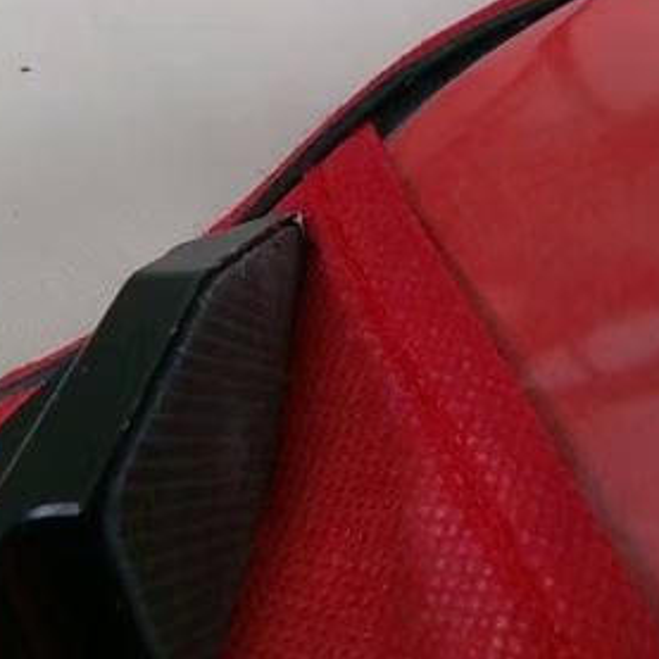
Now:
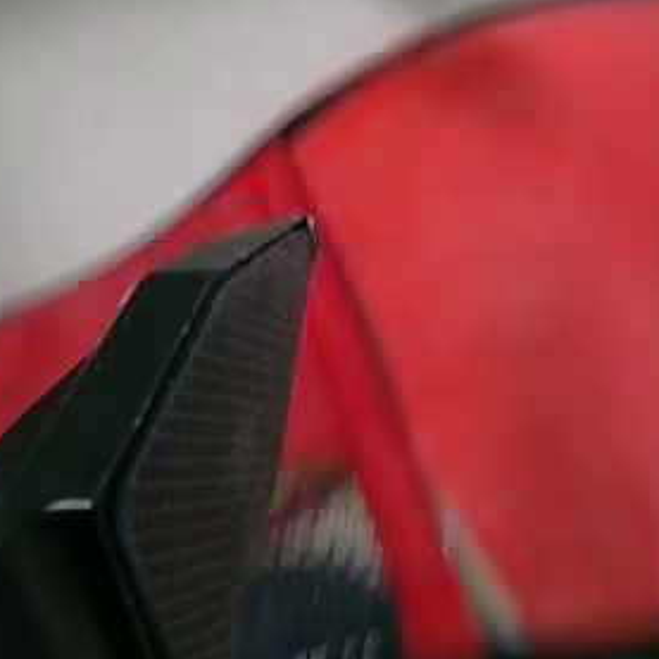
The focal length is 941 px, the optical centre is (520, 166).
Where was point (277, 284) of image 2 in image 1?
on the gripper
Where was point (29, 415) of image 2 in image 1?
on the gripper
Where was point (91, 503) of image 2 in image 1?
on the gripper
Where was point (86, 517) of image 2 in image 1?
on the gripper
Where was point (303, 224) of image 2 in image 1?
on the gripper
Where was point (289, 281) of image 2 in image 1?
on the gripper
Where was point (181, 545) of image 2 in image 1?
on the gripper
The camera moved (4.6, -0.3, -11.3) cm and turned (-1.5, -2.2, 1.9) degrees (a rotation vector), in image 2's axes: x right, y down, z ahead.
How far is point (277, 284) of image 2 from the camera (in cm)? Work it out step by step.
Same point in image 1: it moves with the camera, so can't triangulate
Depth by eye ≈ 9.2 cm
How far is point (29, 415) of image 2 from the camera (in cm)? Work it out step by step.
Same point in image 1: it moves with the camera, so can't triangulate
Depth by eye ≈ 6.4 cm
